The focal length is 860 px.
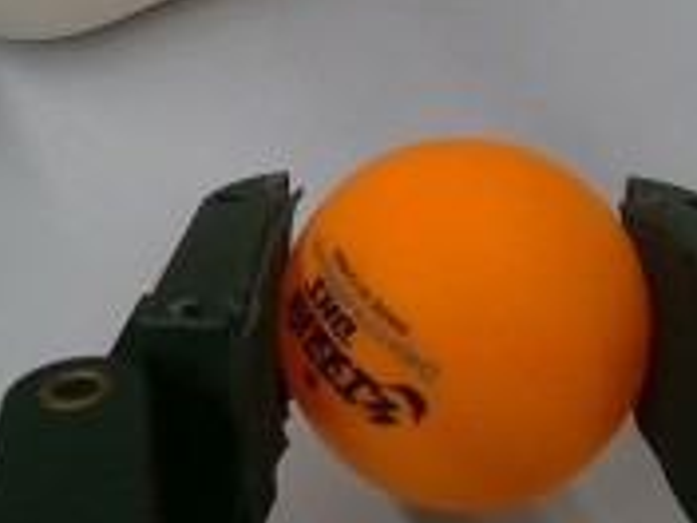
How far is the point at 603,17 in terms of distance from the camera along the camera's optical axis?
16.9 cm

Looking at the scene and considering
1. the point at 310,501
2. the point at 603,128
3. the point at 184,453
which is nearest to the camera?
the point at 184,453

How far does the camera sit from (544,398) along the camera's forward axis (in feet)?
0.23

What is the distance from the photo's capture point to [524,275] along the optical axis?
0.230ft

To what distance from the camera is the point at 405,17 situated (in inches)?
6.78

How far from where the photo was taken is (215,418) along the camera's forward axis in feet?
0.21

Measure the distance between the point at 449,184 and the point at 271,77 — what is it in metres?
0.10

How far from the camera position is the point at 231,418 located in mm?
66

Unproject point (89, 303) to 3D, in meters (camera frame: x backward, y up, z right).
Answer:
(-0.151, -0.007, -0.045)

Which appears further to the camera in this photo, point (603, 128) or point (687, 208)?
point (603, 128)

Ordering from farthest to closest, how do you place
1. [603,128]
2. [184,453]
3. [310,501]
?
1. [603,128]
2. [310,501]
3. [184,453]

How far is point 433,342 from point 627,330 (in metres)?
0.02

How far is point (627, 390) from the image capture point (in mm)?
77

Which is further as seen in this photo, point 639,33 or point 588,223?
point 639,33

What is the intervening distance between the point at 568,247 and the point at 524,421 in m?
0.01

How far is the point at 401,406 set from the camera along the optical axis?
0.07m

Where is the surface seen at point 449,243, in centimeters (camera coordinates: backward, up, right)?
(-7.1, 0.2, 0.8)

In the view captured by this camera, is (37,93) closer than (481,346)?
No

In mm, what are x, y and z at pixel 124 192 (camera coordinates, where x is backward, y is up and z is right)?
(-160, 13, -41)

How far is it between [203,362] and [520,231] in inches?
1.10

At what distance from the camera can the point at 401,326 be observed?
0.229 feet

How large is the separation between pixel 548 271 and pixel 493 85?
10.0 cm
